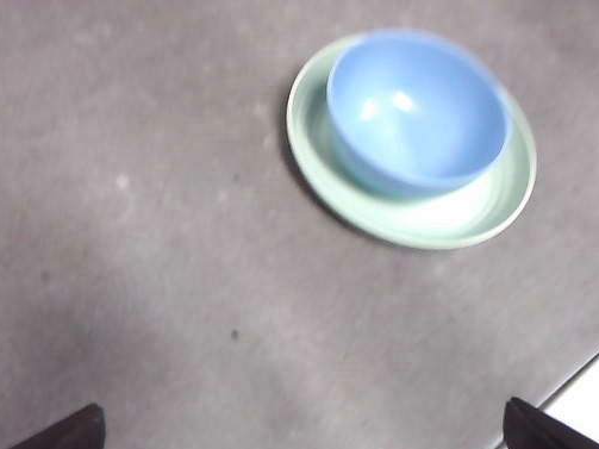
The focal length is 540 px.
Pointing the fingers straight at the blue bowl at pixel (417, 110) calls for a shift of 3.5 inches right and 2.0 inches up.
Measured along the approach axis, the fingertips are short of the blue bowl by 14.3 inches.
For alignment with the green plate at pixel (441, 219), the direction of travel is right.
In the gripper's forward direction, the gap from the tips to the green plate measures 12.0 inches.
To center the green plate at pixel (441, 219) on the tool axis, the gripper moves 4.0 inches right and 1.1 inches down.
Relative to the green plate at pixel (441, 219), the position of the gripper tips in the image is lower.
